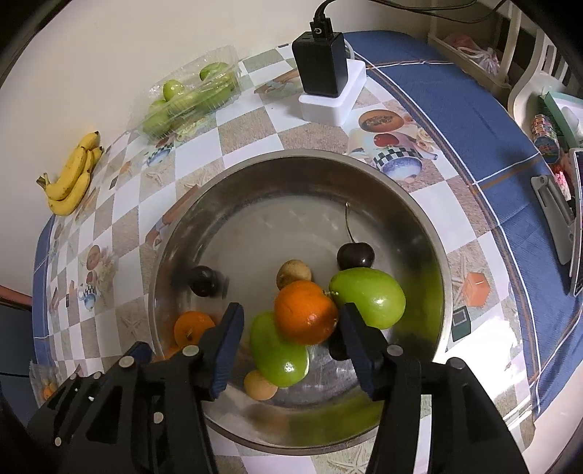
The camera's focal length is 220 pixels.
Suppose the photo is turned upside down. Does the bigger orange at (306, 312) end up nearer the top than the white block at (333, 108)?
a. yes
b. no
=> a
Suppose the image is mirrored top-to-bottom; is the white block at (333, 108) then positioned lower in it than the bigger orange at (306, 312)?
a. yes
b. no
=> a
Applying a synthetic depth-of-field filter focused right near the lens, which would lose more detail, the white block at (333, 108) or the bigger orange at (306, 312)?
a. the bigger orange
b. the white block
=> b
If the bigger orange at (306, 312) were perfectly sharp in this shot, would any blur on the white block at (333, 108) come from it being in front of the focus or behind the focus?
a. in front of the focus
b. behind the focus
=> b
